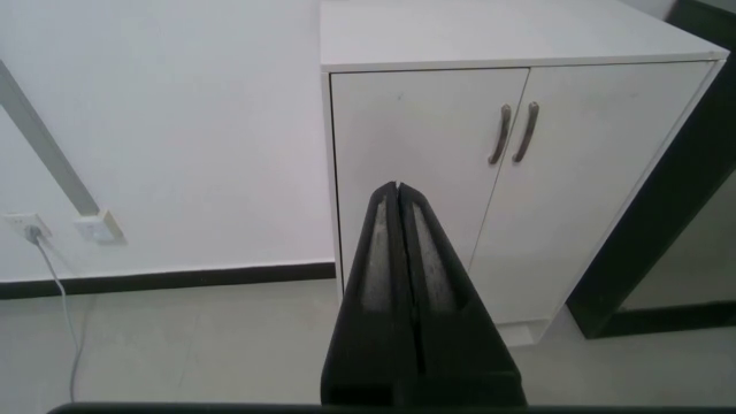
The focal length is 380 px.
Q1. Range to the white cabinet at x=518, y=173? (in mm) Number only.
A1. 540

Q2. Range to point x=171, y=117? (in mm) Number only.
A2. 714

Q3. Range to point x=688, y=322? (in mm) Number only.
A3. 983

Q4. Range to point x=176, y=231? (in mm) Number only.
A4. 913

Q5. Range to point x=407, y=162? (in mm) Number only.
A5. 501

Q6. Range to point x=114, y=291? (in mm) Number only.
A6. 1031

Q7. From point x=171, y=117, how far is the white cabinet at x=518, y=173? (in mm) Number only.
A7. 623

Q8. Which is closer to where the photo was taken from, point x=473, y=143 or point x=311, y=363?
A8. point x=473, y=143

